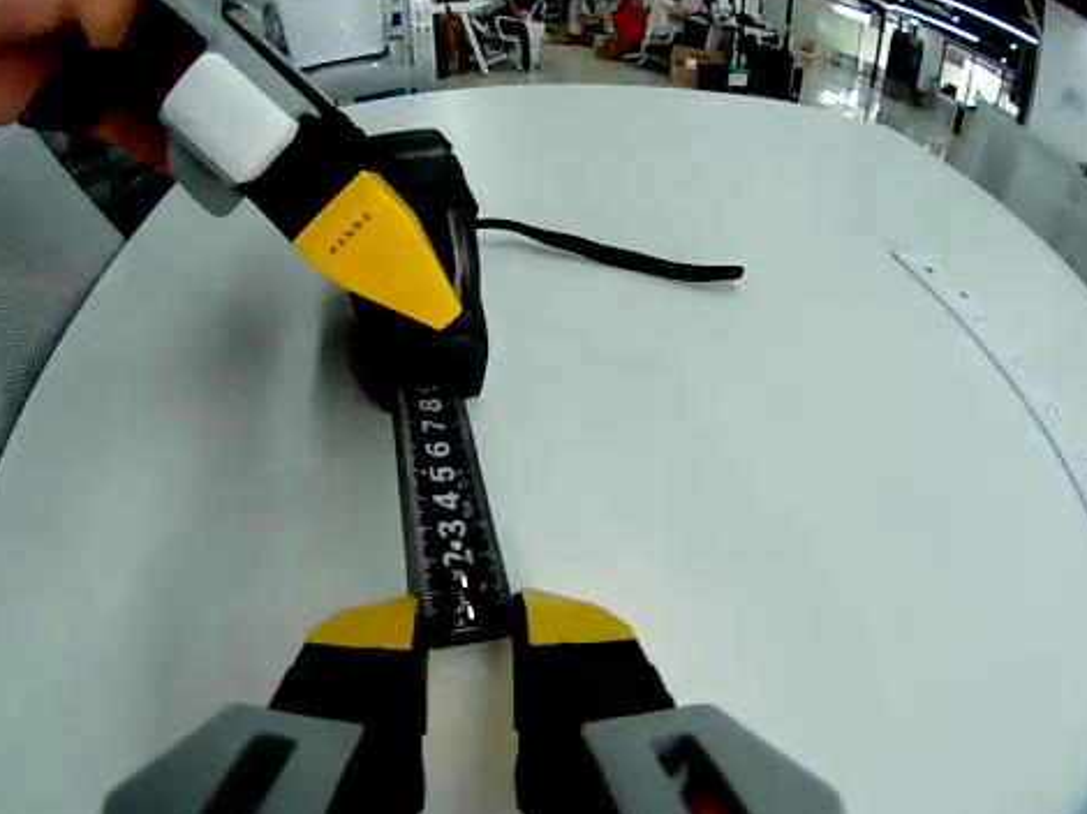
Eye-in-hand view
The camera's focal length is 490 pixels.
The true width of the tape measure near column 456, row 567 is 23mm.
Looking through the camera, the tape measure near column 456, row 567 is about 114mm away.
